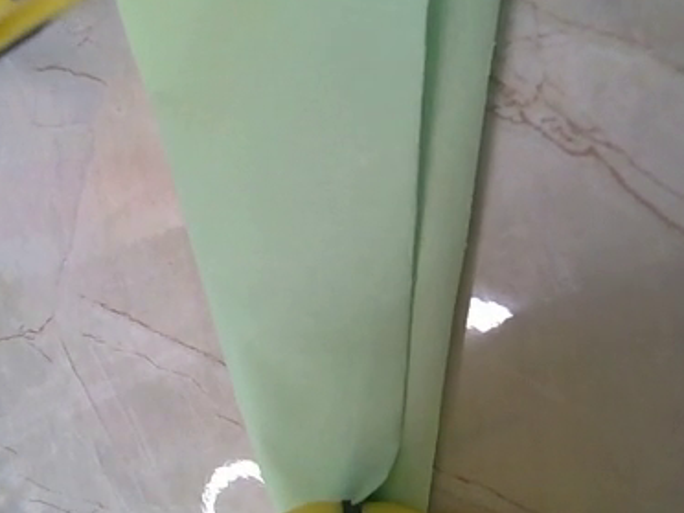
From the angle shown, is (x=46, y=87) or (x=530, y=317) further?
(x=46, y=87)

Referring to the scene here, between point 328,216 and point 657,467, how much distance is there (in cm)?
4.1

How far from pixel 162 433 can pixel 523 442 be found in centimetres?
6.7

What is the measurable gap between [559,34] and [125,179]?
69 mm

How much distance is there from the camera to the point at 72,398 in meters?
0.137

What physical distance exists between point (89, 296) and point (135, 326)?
0.041ft

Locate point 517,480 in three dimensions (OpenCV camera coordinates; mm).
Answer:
(19, 24, 77)

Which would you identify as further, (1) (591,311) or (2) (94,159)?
(2) (94,159)

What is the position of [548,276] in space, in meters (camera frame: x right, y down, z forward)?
(0.020, 0.002, 0.069)

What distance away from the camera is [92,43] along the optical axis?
10.5cm

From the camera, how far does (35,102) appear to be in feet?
0.388

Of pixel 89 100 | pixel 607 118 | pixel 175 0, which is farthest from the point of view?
pixel 89 100

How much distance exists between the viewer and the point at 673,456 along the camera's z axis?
6.6 cm

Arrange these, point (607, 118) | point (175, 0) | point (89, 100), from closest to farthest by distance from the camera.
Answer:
point (607, 118) < point (175, 0) < point (89, 100)

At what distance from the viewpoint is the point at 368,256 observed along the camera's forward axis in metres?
0.078

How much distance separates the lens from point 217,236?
92 mm

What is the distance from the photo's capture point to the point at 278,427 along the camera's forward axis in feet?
0.309

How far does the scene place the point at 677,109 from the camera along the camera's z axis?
0.191 feet

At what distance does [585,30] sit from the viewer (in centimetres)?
6.1

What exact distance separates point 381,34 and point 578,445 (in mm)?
45

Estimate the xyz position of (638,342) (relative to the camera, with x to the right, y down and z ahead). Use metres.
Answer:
(0.027, 0.008, 0.065)

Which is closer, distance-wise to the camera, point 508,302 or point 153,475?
point 508,302
